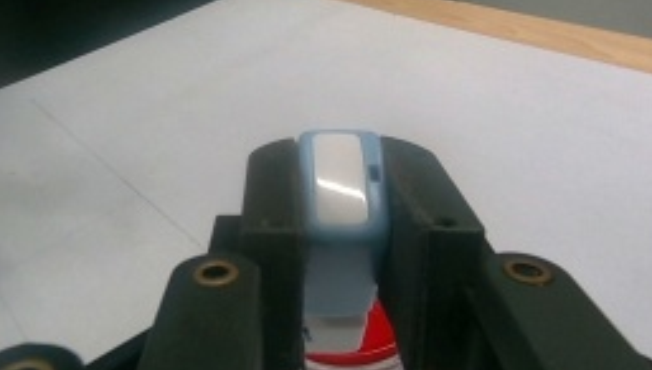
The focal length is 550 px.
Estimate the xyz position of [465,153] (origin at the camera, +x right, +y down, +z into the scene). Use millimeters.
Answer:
(82, -19, 331)

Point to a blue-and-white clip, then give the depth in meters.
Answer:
(338, 183), 0.091 meters

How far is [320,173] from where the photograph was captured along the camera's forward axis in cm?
9.2

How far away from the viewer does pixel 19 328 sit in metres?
0.257

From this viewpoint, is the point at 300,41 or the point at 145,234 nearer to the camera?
the point at 145,234

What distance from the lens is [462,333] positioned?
80 mm

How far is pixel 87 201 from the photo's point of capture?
0.331 m

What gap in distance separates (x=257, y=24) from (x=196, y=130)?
184mm

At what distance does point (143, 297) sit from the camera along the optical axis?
266mm

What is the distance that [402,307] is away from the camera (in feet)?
0.277

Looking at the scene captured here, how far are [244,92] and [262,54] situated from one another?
67mm

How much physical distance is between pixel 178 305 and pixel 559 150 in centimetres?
30.2

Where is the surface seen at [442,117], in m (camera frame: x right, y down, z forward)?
(0.075, -0.044, 0.364)

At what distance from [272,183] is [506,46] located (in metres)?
0.394

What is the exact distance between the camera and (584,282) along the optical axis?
0.814 ft

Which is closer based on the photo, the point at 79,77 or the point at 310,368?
the point at 310,368

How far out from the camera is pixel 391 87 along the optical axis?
403mm
